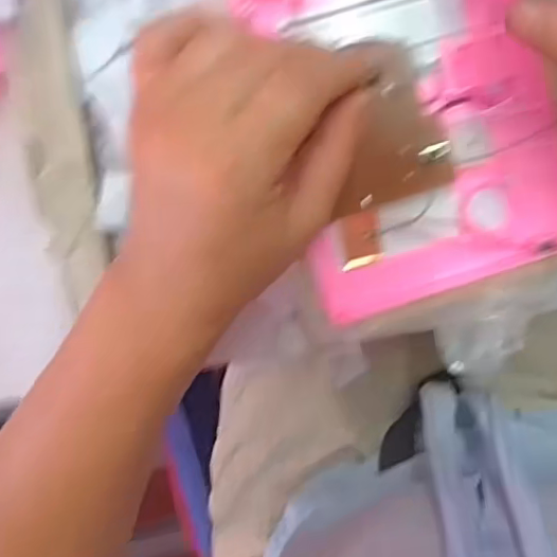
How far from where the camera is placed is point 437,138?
281 millimetres

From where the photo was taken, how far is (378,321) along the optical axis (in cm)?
31.8

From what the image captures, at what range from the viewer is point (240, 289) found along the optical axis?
0.247 meters

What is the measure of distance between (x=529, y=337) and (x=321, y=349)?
0.457 feet

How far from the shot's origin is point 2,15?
315 mm

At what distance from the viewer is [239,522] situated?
0.460m

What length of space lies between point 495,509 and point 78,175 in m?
0.262

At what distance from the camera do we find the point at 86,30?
32.3 centimetres

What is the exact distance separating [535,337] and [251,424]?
0.200m

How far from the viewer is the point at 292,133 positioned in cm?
21.1

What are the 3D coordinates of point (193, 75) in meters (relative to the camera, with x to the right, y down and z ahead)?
(-0.030, -0.076, 0.226)

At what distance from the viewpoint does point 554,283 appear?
309mm

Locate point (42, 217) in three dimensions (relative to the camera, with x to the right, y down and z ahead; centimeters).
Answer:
(-11.8, -3.5, 34.1)

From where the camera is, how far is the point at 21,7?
0.317 metres

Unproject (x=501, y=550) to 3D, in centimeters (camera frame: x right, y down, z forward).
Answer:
(9.3, 10.8, 25.9)
